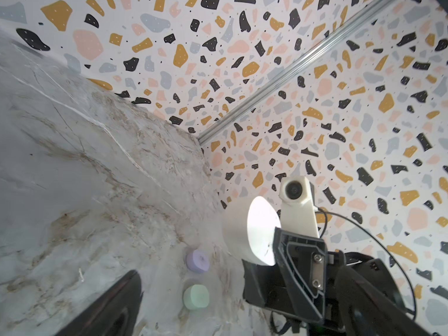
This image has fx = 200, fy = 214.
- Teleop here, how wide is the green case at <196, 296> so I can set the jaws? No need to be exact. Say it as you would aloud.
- six centimetres
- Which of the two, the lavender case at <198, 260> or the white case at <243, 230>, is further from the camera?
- the lavender case
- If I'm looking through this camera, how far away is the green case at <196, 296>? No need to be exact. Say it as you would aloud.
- forty centimetres
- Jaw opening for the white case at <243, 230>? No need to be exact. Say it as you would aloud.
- four centimetres
